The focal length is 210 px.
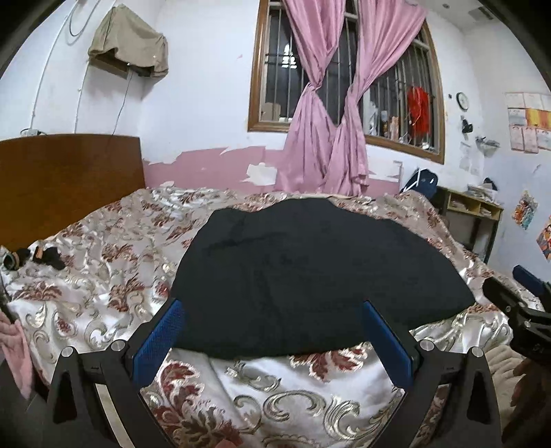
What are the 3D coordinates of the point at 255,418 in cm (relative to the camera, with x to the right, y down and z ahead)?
(-1.9, 21.3, 18.7)

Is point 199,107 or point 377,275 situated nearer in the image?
point 377,275

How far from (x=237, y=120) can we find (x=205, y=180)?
1.674ft

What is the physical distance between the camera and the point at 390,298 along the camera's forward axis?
0.252 metres

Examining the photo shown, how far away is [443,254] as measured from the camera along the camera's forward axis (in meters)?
0.338

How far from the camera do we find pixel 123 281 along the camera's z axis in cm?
43.5

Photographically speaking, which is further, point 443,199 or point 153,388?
point 443,199

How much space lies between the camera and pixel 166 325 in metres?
0.085

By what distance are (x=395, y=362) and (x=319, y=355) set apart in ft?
0.741

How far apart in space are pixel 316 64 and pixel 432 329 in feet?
5.546

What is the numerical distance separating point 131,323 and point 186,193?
114.9cm

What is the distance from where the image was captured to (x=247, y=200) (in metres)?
1.157

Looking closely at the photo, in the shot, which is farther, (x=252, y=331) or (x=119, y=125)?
(x=119, y=125)

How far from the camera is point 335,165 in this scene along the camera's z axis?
137.6 cm

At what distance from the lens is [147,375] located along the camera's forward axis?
61mm

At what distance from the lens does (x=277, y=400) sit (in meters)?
0.207

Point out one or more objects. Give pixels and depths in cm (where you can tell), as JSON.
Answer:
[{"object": "wooden headboard", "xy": [69, 179]}, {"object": "floral satin bedspread", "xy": [103, 275], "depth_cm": 45.1}, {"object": "large black garment", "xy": [309, 275], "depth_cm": 27.7}]

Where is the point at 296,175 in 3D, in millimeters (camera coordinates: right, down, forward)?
(172, -458, 1441)
